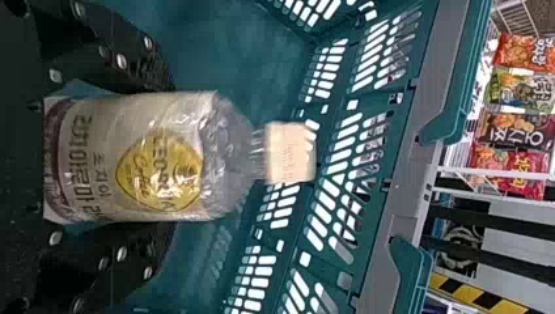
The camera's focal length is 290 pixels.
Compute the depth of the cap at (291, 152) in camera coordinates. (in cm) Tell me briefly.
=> Looks like 15.2 centimeters.
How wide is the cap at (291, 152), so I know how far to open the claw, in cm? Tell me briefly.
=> 2.7 centimeters
